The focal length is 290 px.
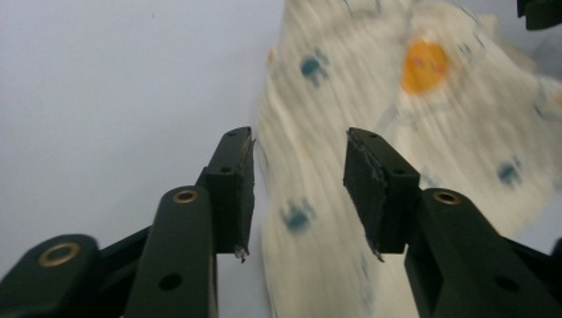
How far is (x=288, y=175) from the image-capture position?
0.476 ft

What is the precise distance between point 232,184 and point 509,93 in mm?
218

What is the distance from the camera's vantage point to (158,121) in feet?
0.580

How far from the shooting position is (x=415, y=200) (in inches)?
2.87

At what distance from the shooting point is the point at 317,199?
137 millimetres

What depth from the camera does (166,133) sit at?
0.173 m

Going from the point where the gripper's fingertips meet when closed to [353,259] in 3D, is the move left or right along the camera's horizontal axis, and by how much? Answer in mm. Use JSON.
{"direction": "right", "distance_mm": 21}

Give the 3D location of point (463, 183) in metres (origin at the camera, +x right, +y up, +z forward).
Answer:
(0.103, -0.014, 0.162)

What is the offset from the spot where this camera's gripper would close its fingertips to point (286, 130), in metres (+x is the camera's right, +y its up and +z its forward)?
(-0.006, 0.024, 0.048)

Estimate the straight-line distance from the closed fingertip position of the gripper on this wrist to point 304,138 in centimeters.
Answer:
5.0

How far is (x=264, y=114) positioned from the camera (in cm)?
18.1

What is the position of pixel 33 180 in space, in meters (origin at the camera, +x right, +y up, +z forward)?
(-0.128, -0.011, 0.147)

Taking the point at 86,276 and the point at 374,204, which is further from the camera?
the point at 374,204

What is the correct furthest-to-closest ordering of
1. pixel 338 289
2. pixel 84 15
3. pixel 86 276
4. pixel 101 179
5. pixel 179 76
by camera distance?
pixel 84 15, pixel 179 76, pixel 101 179, pixel 338 289, pixel 86 276

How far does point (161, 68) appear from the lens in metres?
0.201

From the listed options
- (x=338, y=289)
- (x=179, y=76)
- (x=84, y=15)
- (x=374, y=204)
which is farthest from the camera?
(x=84, y=15)

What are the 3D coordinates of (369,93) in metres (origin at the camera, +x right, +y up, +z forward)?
(0.056, 0.042, 0.181)

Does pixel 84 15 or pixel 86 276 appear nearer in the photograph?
pixel 86 276

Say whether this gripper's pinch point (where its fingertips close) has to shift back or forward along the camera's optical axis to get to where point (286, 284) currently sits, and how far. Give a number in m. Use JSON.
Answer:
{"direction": "forward", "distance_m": 0.023}

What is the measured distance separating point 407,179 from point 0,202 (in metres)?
0.182

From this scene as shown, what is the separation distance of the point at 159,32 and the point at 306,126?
14.5cm

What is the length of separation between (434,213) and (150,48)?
0.711 feet

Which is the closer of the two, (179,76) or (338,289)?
(338,289)

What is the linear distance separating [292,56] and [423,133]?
0.097 metres

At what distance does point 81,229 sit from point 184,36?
0.156 m

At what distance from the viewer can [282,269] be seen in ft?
0.458

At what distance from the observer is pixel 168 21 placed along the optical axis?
229 mm
